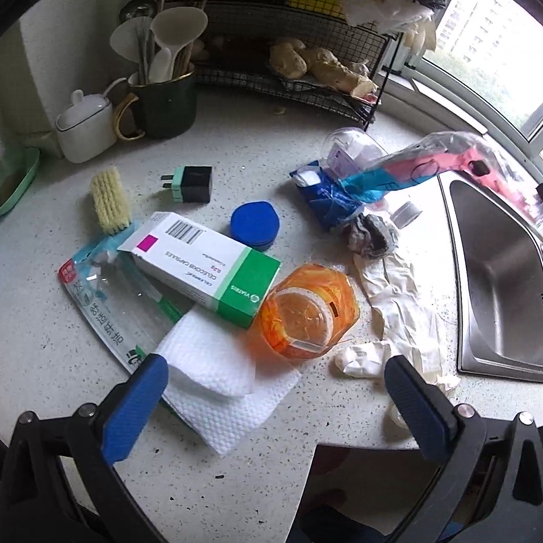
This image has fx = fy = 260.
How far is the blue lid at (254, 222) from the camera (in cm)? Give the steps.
True size ~ 4.2 cm
Opposite edges: (232, 213), (278, 232)
Size in pixels = sqrt((278 - 232)**2 + (232 - 213)**2) = 50 px
Distance from the camera = focal length * true size / size in pixels = 260 * 4.2 / 50 = 21.8 cm
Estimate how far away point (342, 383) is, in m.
0.18
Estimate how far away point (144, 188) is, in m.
0.23
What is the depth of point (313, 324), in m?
0.15
